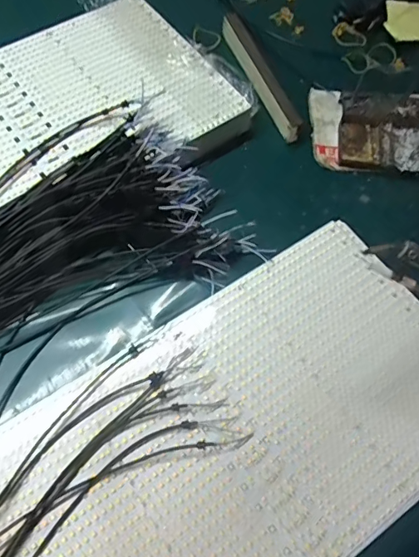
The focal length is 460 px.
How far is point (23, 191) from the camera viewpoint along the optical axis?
44.8cm

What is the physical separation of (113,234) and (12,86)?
0.213m

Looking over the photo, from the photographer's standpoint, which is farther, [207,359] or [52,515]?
[207,359]

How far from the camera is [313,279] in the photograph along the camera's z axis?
454mm

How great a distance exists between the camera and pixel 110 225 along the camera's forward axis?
438 millimetres

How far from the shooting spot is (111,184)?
1.432 feet

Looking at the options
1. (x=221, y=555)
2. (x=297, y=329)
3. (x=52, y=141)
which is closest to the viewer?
(x=221, y=555)

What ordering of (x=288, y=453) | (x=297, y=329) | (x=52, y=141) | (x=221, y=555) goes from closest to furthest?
(x=221, y=555), (x=288, y=453), (x=297, y=329), (x=52, y=141)

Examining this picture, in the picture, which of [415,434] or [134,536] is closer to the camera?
[134,536]

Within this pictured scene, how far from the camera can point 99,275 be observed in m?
0.445

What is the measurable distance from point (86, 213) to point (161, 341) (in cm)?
14.0

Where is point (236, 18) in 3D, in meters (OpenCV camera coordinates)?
(0.034, -0.332, 0.589)

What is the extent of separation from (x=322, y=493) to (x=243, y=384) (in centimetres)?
10.5

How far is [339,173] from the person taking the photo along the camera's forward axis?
518mm

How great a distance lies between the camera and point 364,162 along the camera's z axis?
1.682ft

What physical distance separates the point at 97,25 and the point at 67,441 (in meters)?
0.467

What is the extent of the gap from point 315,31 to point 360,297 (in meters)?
0.372

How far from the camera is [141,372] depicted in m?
0.405

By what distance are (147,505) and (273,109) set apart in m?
0.435

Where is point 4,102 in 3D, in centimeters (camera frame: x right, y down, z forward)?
(-21.8, -18.8, 49.2)

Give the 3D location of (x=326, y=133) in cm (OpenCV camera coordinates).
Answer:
(13.8, -17.2, 54.5)

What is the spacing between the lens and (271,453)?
37.8 cm

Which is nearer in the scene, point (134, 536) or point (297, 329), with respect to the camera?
point (134, 536)
